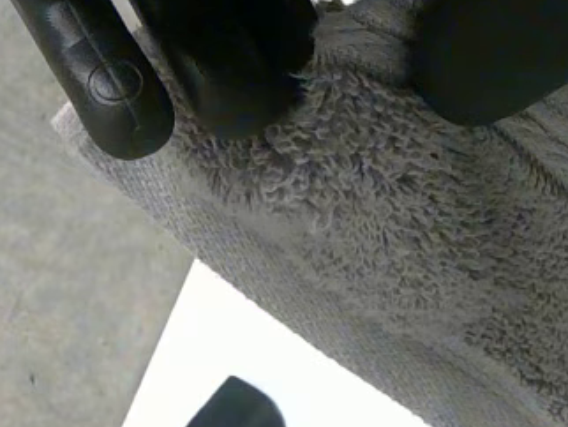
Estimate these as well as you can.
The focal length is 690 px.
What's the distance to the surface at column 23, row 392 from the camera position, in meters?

0.680 meters

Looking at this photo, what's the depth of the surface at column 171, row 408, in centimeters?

62.8 centimeters

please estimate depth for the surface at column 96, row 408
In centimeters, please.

71.0 centimeters

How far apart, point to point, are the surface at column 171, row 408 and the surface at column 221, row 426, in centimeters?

16.2 centimeters

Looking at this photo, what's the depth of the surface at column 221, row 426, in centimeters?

47.9 centimeters

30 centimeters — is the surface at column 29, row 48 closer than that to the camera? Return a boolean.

False

